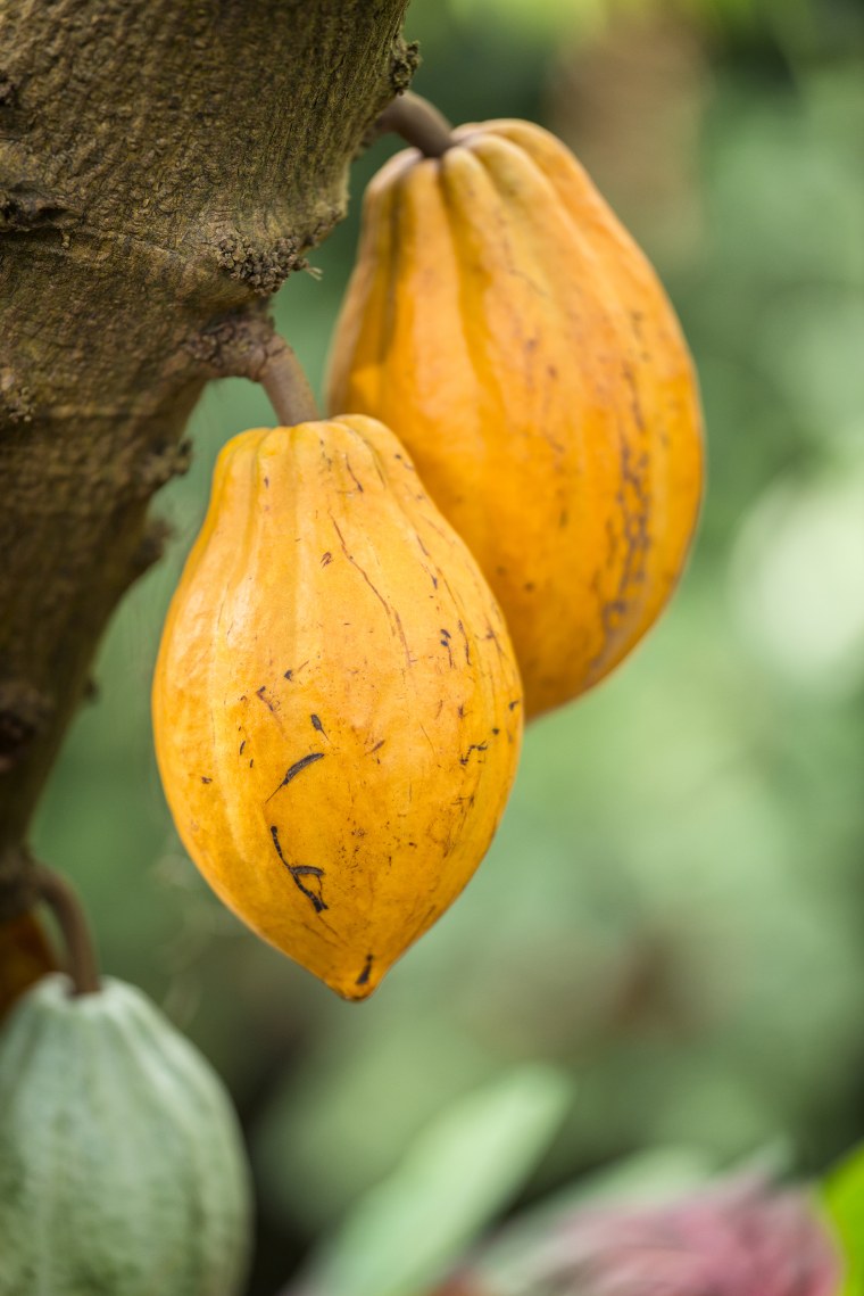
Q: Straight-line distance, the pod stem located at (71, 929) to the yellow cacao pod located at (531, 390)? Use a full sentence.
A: The distance separating the pod stem located at (71, 929) and the yellow cacao pod located at (531, 390) is roughly 21.9 cm.
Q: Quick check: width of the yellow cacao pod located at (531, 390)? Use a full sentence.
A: To fit around the yellow cacao pod located at (531, 390), the fingers should spread 8.8 cm.
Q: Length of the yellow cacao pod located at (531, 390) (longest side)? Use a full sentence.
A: In real life, the yellow cacao pod located at (531, 390) is about 13.7 cm long.
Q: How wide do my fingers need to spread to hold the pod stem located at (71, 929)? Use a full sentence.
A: The breadth of the pod stem located at (71, 929) is about 0.8 cm.
